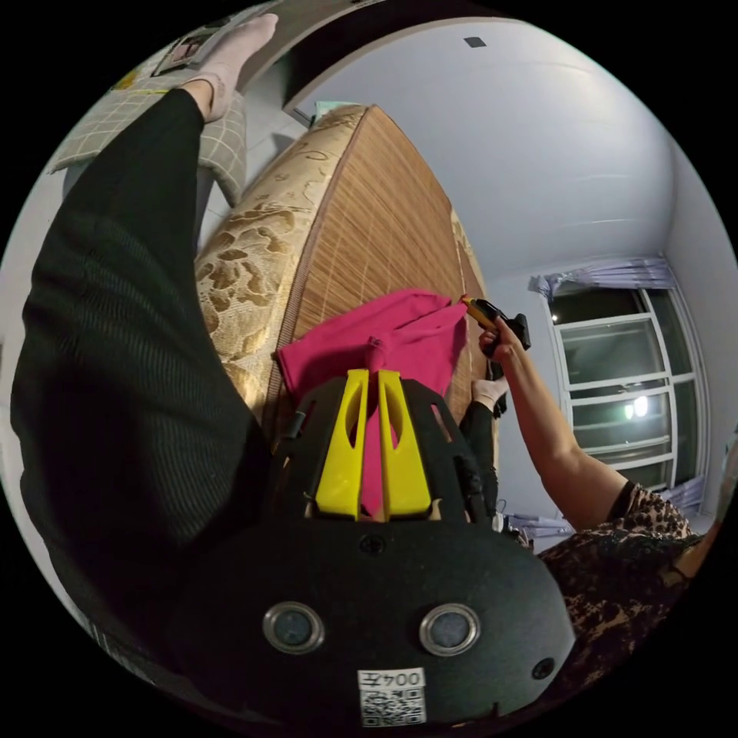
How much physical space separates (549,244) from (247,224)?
14.401 feet

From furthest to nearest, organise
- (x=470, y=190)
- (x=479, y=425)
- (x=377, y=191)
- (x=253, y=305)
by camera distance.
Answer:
(x=470, y=190), (x=479, y=425), (x=377, y=191), (x=253, y=305)

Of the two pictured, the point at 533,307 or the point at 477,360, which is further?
the point at 533,307

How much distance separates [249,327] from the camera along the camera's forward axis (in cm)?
29.4

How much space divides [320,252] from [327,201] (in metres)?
0.171

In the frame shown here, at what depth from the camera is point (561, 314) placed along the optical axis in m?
2.959

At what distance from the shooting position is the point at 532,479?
8.223 feet

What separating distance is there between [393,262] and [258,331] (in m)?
0.512

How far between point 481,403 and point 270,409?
1197 millimetres

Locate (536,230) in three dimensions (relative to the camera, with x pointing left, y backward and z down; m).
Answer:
(-2.596, -2.374, -2.308)

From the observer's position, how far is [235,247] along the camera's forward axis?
30.8 centimetres

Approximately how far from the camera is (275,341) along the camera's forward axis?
31.9 centimetres

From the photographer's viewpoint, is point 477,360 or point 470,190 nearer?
point 477,360

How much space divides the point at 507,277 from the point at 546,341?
152.1 centimetres

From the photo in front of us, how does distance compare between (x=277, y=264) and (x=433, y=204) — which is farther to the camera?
(x=433, y=204)

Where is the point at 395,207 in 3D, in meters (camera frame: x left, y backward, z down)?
(-0.091, -0.717, -0.675)

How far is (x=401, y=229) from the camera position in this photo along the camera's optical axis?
28.83 inches

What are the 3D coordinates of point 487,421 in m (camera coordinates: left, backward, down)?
(-0.638, -1.097, 0.255)

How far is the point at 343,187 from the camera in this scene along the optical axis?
0.472m

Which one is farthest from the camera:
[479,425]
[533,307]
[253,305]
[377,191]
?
[533,307]

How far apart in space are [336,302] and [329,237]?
0.160 meters

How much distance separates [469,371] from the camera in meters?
1.256

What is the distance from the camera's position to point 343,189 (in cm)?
47.1
